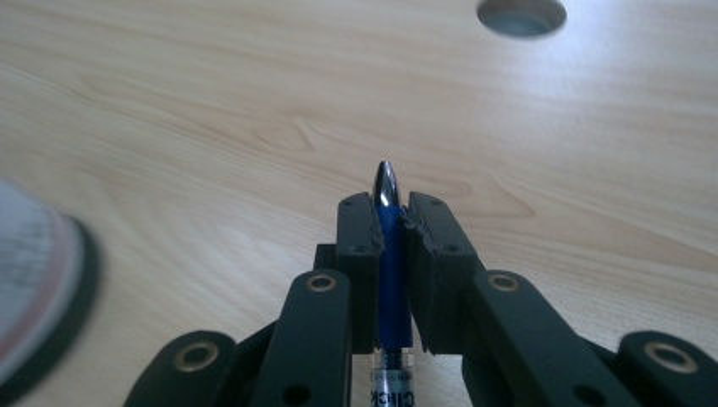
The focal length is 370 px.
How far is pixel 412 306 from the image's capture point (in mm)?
89

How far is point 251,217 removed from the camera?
0.155 meters

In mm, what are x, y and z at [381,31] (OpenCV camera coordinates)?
(14, -100, 214)

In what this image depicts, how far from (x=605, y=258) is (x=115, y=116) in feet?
0.777

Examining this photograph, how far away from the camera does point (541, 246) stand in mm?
139

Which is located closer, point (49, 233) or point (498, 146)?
point (49, 233)

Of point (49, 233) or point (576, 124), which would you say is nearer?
point (49, 233)

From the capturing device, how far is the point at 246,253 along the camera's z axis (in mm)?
146

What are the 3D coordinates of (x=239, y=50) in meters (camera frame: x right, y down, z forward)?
(-0.070, -0.090, 0.215)

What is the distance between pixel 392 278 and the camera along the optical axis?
9.2cm

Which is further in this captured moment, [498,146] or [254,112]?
[254,112]

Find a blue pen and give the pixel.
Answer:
(390, 246)

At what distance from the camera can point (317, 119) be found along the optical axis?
18.1 cm

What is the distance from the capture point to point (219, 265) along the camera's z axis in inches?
5.70

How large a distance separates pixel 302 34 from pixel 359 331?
19.2 centimetres

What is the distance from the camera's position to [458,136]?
0.556 feet

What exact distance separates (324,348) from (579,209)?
132 millimetres

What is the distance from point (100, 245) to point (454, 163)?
15.5 cm
